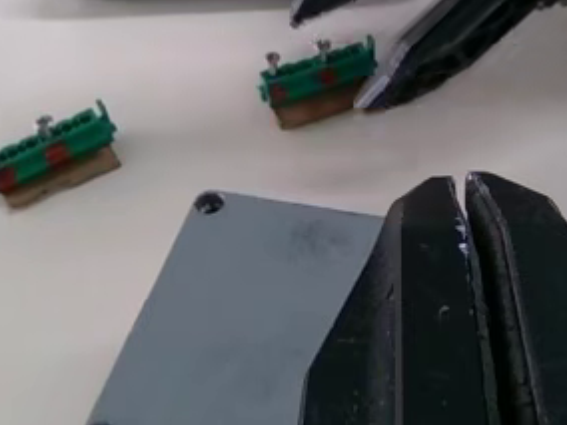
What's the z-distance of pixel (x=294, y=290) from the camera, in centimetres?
Around 19.0 centimetres.
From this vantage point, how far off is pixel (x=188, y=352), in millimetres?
Roughly 182 millimetres.
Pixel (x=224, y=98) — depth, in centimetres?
About 32.7 centimetres.
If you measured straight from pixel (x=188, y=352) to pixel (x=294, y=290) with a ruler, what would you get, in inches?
1.1 inches or so.
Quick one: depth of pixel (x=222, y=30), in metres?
That's 0.355 metres.
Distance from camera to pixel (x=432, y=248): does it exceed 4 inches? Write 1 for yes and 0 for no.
0
